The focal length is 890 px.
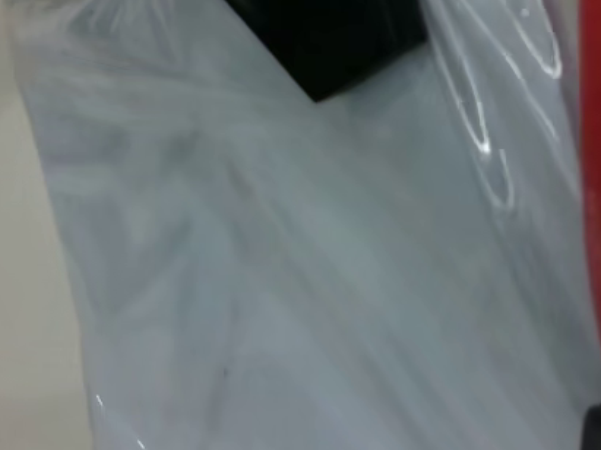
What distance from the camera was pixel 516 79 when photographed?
0.300 metres

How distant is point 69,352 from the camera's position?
0.330 metres

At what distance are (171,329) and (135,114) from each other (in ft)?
0.293

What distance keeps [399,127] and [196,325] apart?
0.333 ft

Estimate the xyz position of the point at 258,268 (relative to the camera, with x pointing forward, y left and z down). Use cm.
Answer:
(32.1, 1.5, 1.6)

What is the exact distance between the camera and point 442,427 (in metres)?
0.280

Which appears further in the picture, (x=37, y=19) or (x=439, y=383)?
(x=37, y=19)

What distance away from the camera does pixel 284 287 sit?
315 millimetres

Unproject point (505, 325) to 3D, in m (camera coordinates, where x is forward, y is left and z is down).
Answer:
(0.286, -0.066, 0.032)

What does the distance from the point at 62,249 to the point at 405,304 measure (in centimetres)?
13.8

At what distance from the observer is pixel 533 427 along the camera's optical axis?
0.273 metres

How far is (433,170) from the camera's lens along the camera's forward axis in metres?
0.308

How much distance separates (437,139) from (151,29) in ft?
0.430

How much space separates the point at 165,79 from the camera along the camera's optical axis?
0.352 meters

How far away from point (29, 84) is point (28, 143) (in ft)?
0.089

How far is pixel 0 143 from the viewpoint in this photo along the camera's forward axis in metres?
0.375

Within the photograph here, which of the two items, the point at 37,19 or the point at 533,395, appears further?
the point at 37,19

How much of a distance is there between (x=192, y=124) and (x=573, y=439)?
179 mm

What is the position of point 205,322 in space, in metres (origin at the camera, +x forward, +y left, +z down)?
(0.320, 0.034, 0.035)

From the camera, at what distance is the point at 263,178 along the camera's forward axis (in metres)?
0.328
